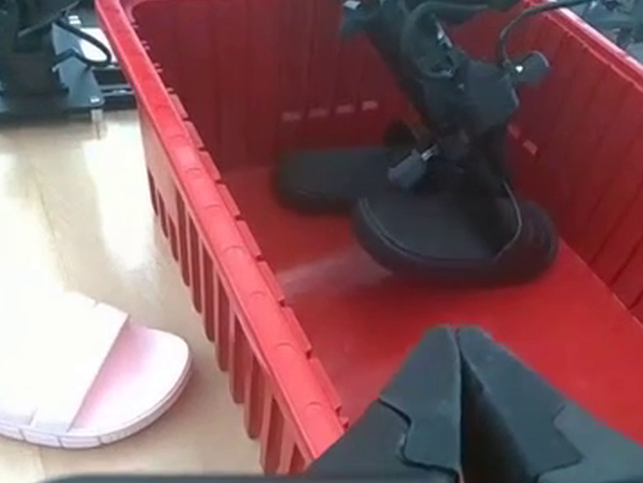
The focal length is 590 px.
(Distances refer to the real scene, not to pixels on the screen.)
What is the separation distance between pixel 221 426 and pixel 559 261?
0.40 metres

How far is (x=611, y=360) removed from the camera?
1.773ft

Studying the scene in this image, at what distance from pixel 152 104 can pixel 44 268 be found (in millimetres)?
223

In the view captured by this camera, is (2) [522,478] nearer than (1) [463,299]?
Yes

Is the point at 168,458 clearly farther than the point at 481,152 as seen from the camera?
No

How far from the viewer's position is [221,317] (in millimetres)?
432

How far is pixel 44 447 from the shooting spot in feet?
1.38

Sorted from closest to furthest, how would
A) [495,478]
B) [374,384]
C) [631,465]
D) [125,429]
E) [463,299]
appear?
[631,465], [495,478], [125,429], [374,384], [463,299]

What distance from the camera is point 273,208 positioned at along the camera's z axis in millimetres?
622

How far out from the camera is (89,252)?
556mm

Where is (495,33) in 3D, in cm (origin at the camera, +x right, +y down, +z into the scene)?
(19.8, -23.6, 65.2)

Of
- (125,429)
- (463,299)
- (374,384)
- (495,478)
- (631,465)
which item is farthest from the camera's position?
(463,299)

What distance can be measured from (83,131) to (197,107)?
16.8 cm

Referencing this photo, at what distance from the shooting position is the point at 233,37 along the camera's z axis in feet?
1.81

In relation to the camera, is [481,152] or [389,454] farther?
[481,152]

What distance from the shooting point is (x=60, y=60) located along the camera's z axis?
66.8cm

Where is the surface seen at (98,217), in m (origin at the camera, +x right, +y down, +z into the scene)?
(-0.207, -0.022, 0.589)

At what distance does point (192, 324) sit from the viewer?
0.52 metres

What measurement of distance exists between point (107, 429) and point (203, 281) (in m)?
0.12

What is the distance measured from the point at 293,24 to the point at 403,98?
176 mm

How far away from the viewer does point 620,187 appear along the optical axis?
567 millimetres

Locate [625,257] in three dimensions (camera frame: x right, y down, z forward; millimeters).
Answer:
(320, 17, 581)

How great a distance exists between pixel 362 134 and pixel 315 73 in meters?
0.11
